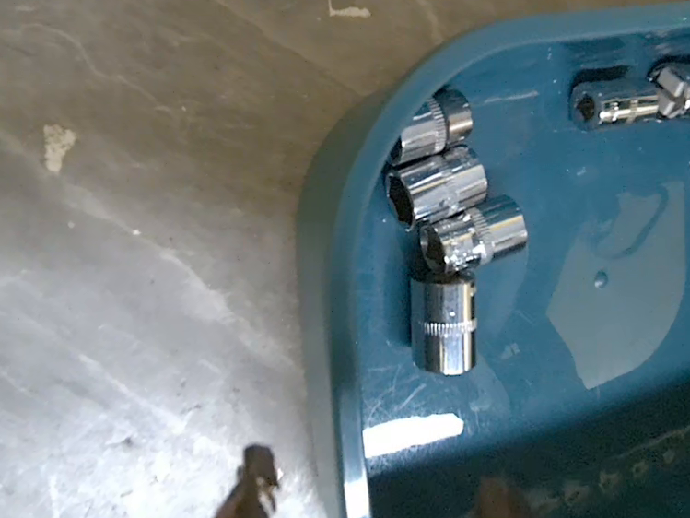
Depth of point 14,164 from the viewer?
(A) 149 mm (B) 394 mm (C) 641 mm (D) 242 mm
(A) 149 mm
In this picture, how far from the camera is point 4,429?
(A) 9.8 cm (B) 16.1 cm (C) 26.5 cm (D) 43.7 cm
(B) 16.1 cm
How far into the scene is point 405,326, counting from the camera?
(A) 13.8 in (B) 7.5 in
(B) 7.5 in
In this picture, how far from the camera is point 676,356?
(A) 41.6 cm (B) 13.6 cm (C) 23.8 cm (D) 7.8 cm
(C) 23.8 cm
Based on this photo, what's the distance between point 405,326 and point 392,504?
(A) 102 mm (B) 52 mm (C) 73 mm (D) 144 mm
(B) 52 mm
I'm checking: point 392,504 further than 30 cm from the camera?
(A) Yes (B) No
(B) No
